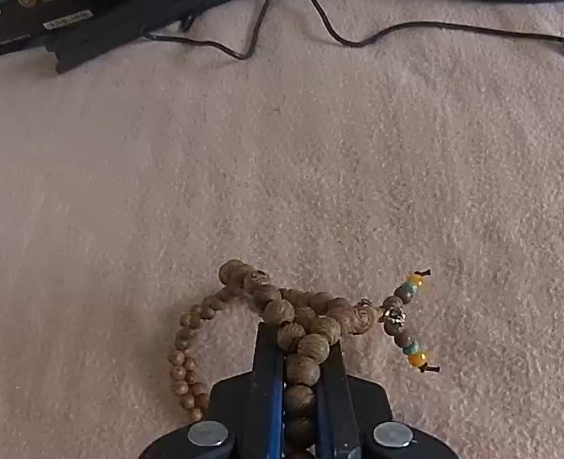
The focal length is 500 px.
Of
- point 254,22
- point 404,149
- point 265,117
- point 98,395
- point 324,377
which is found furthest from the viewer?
point 254,22

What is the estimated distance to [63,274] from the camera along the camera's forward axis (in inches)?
9.64

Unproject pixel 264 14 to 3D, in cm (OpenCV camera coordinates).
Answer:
(-1.3, -15.0, 32.3)

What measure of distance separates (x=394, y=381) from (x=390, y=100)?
0.152 meters

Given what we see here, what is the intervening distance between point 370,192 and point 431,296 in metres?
0.060

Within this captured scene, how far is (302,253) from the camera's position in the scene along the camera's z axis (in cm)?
22.6

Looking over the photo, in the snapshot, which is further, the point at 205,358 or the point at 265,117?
the point at 265,117

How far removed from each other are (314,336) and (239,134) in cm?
18.0

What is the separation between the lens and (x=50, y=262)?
25.0cm

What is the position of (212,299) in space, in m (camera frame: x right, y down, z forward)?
(-0.031, 0.031, 0.218)

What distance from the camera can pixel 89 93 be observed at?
316 millimetres

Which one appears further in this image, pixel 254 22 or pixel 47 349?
pixel 254 22

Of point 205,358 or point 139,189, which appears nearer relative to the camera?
point 205,358

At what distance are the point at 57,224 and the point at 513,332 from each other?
241 mm

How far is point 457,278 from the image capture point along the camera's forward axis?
0.206 m

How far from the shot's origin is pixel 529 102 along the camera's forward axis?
9.71 inches

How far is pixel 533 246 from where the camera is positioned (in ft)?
0.672

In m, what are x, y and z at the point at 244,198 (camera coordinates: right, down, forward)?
(-0.019, -0.015, 0.248)

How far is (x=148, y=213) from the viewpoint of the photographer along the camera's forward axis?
0.834ft

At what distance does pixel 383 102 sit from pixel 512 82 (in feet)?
0.259

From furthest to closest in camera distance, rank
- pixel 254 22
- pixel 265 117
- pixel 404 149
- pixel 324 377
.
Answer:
pixel 254 22 > pixel 265 117 > pixel 404 149 > pixel 324 377

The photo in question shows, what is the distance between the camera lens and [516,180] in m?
0.224

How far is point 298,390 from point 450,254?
13.4 centimetres
